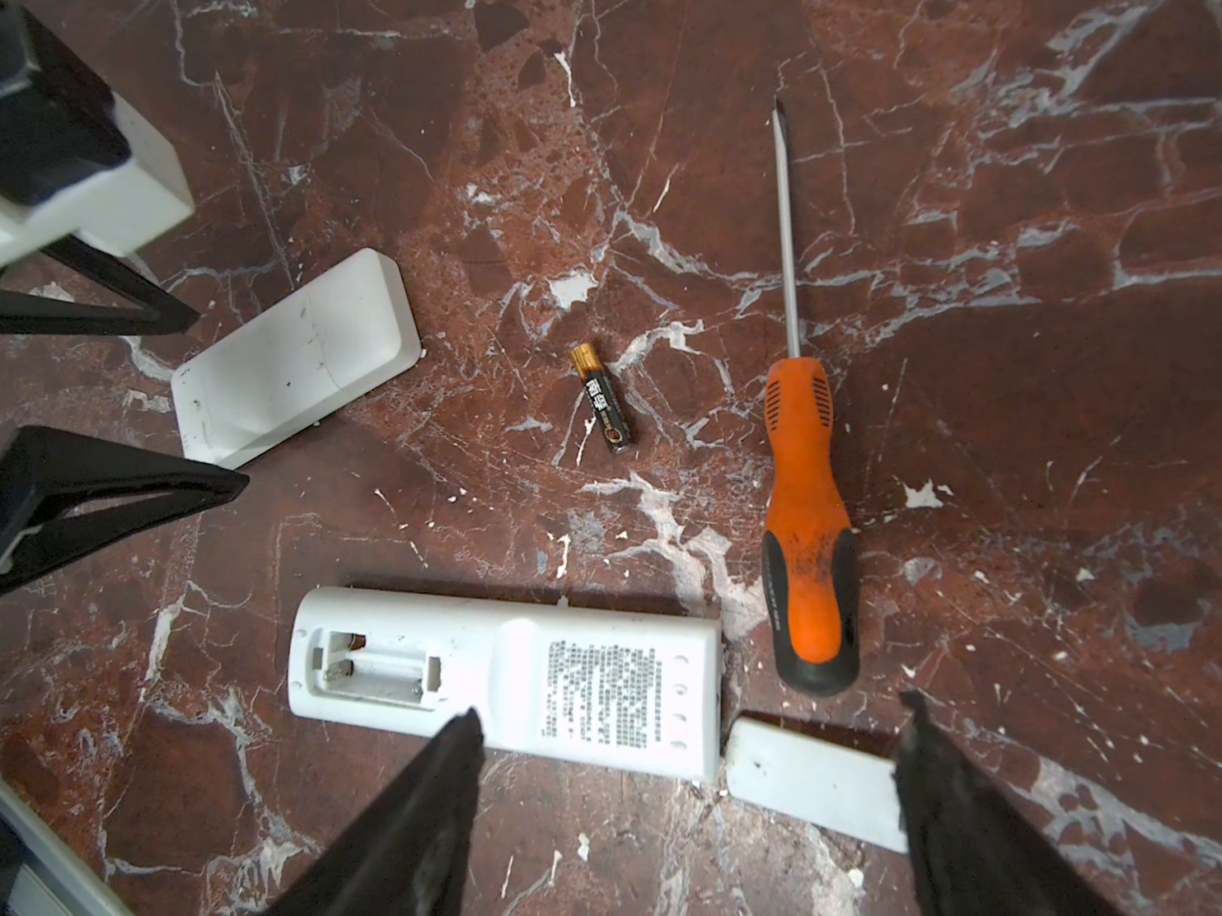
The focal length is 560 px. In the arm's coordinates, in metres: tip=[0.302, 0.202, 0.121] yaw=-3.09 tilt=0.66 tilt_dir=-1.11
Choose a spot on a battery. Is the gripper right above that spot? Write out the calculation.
Battery: pixel (594, 375)
Spot straight below the gripper: (768, 617)
Offset right in the image ≈ -0.064 m
Offset up in the image ≈ 0.085 m
Image right, in the arm's axes = (cos(yaw), sin(yaw)) = (cos(-3.09), sin(-3.09)) = (-0.999, -0.052)
Image up, in the arm's axes = (-sin(yaw), cos(yaw)) = (0.052, -0.999)
Move = offset right · image right + offset up · image up = -0.064 · (-0.999, -0.052) + 0.085 · (0.052, -0.999) = (0.068, -0.082) m
Goal = tip + move = (0.302, 0.202) + (0.068, -0.082) = (0.370, 0.120) m
Length of the move = √(0.068² + (-0.082)²) = 0.107 m
Lined up (within 0.02 m)? 0.107 ≥ 0.02, so no
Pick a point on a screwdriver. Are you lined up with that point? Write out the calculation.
Screwdriver: pixel (808, 543)
Spot straight below the gripper: (768, 617)
Offset right in the image ≈ 0.017 m
Offset up in the image ≈ 0.026 m
Image right, in the arm's axes = (cos(yaw), sin(yaw)) = (cos(-3.09), sin(-3.09)) = (-0.999, -0.052)
Image up, in the arm's axes = (-sin(yaw), cos(yaw)) = (0.052, -0.999)
Move = offset right · image right + offset up · image up = 0.017 · (-0.999, -0.052) + 0.026 · (0.052, -0.999) = (-0.016, -0.027) m
Goal = tip + move = (0.302, 0.202) + (-0.016, -0.027) = (0.286, 0.175) m
Length of the move = √((-0.016)² + (-0.027)²) = 0.031 m
Lined up (within 0.02 m)? 0.031 ≥ 0.02, so no
